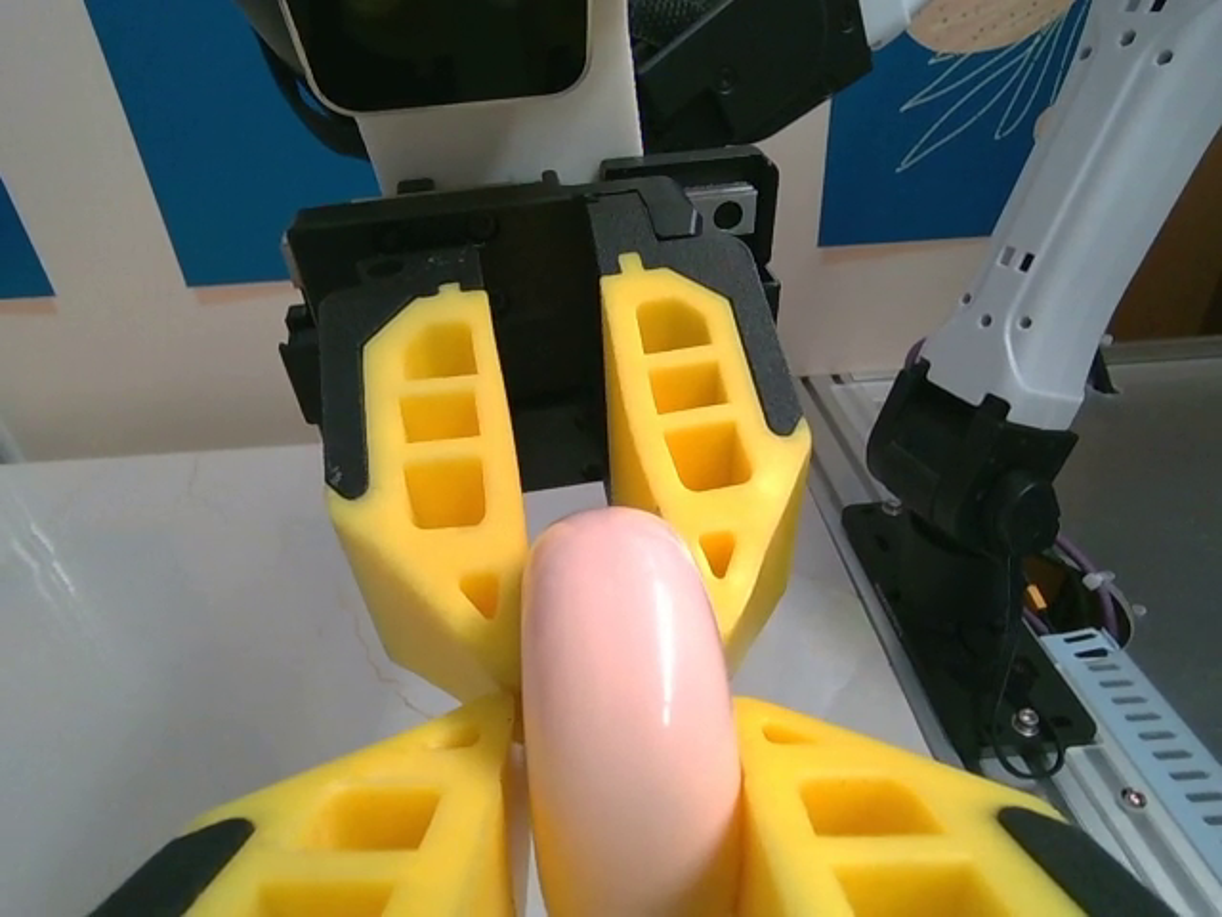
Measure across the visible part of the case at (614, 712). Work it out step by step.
Actual span ≈ 1.9 cm
Opposite edges: (524, 716), (734, 709)
Span in pixels = sqrt((734 - 524)^2 + (716 - 709)^2) = 210 px
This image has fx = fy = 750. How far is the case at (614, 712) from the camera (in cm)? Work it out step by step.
Depth = focal length * actual span / span in pixels = 750 * 1.9 / 210 = 6.8 cm
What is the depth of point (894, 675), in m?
0.411
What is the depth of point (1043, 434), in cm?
34.6
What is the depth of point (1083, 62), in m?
0.317
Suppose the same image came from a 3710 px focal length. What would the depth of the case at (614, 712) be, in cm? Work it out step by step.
Depth = focal length * actual span / span in pixels = 3710 * 1.9 / 210 = 33.6 cm
